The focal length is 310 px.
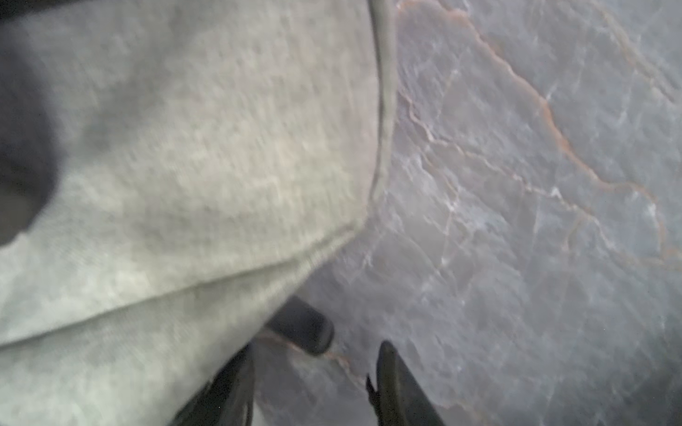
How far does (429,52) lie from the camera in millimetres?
110

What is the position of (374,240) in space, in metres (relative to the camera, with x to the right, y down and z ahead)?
(0.011, 0.008, 0.107)

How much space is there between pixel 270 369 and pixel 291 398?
0.036 feet

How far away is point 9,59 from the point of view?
0.185ft

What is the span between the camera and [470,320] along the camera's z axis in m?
0.116

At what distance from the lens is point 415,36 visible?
0.108 meters

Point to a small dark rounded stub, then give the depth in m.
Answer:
(300, 323), 0.101 m

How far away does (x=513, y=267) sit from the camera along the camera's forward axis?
119mm

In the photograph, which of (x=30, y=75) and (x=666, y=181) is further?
(x=666, y=181)

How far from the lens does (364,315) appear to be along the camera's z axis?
0.107 meters

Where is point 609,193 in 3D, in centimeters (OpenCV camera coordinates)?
(9.8, -0.7, 12.7)

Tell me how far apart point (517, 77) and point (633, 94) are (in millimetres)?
48

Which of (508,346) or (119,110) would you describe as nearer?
(119,110)

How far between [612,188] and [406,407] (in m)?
0.111

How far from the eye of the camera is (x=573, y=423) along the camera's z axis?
125mm

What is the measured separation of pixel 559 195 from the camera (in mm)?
123

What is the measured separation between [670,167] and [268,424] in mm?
170

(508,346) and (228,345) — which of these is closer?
(228,345)
